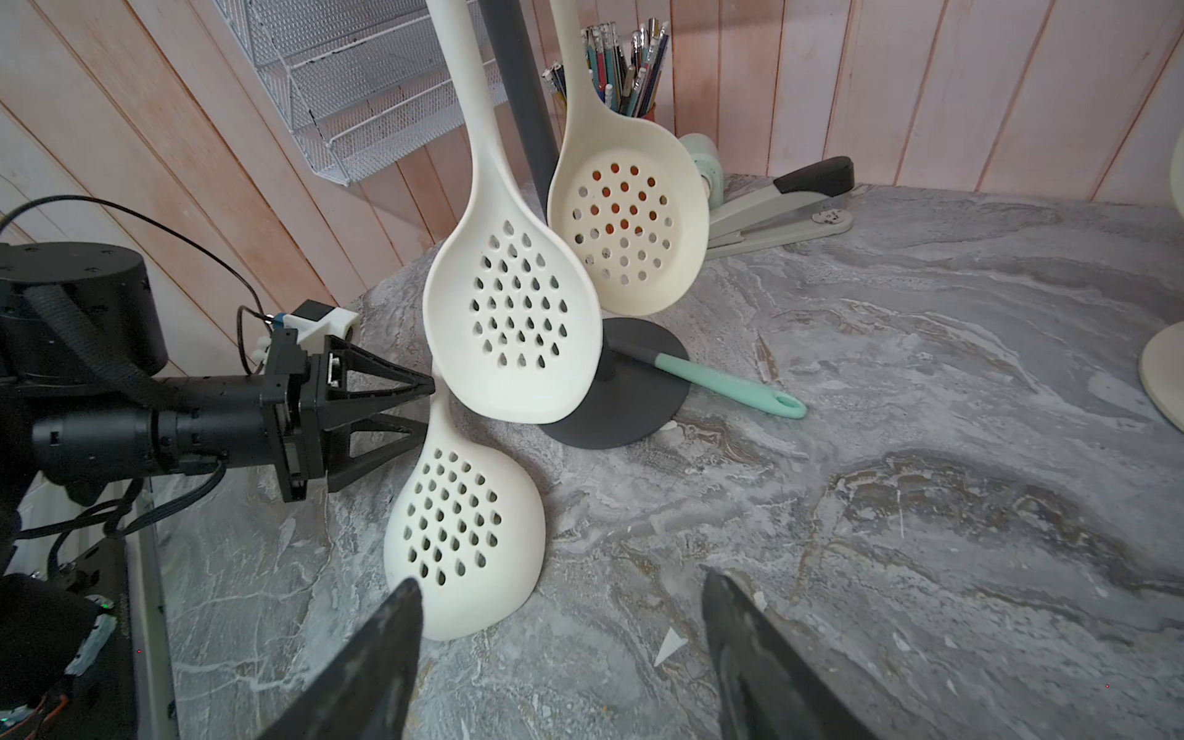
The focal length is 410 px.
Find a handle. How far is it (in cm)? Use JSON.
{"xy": [754, 394], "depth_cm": 28.9}
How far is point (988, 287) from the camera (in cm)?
31.9
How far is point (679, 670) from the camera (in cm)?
20.7
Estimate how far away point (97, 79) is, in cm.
42.9
